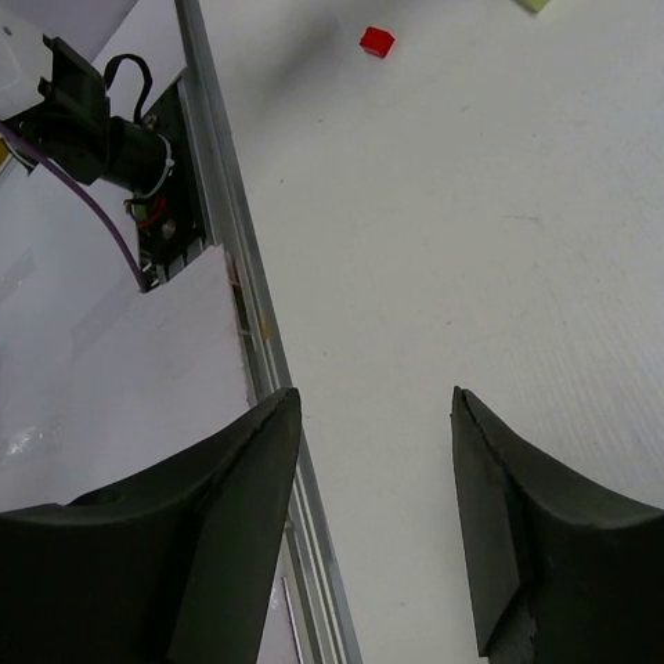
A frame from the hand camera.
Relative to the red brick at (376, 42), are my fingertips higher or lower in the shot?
lower

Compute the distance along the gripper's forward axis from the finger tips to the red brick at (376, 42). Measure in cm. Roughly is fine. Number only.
35

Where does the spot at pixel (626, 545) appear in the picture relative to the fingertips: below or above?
below

